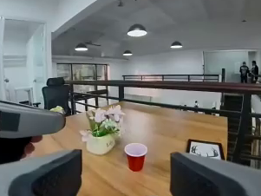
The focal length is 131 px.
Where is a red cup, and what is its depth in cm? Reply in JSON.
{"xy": [137, 156], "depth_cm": 38.1}
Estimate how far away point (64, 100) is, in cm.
229.6
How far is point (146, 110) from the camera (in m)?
1.087
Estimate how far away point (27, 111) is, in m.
0.120
